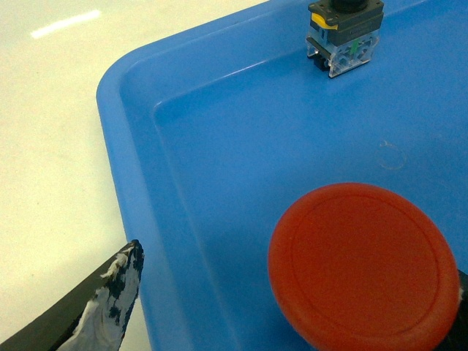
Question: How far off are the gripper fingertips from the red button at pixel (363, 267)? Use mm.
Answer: 41

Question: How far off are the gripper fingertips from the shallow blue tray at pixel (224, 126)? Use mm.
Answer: 102

